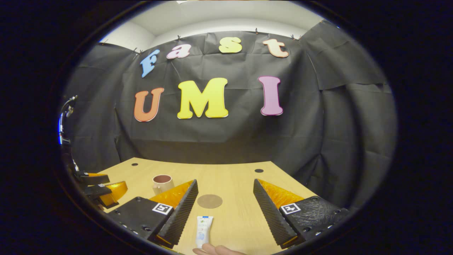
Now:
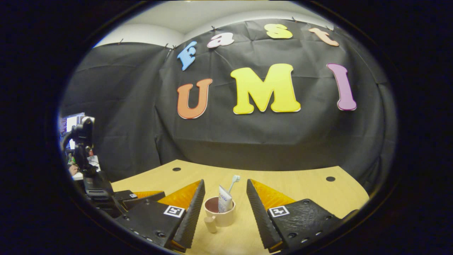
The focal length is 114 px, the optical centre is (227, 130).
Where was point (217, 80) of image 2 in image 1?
[167, 89]
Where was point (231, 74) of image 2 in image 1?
[178, 86]
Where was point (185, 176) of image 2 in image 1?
[142, 169]
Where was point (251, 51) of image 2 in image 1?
[198, 66]
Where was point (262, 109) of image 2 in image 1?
[199, 115]
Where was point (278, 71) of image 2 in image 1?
[215, 85]
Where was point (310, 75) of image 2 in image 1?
[241, 87]
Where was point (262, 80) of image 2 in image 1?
[201, 91]
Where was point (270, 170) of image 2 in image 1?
[206, 162]
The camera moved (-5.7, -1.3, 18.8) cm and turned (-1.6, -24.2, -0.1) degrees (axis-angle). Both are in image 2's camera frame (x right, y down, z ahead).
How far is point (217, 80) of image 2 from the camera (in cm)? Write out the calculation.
In image 1: (167, 89)
Lens distortion: too large to triangulate
Depth by eye ≈ 67.1 cm
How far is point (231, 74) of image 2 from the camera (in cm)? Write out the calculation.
In image 1: (178, 86)
Lens distortion: too large to triangulate
Depth by eye ≈ 61.9 cm
